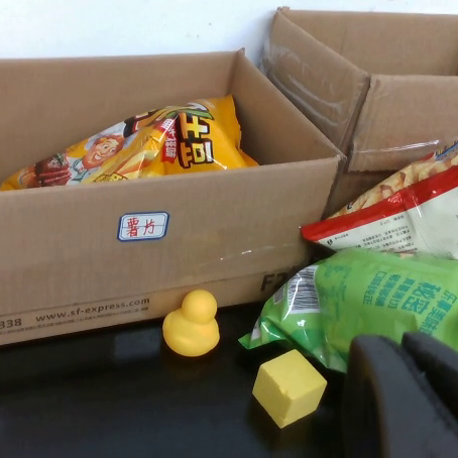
The depth of the yellow cube is 0.455 meters.
The estimated distance from the yellow cube at pixel x=288, y=385 to the green bag at pixel x=382, y=302 is 0.093 meters.
A gripper closing on the yellow cube needs an opening of about 0.050 meters.
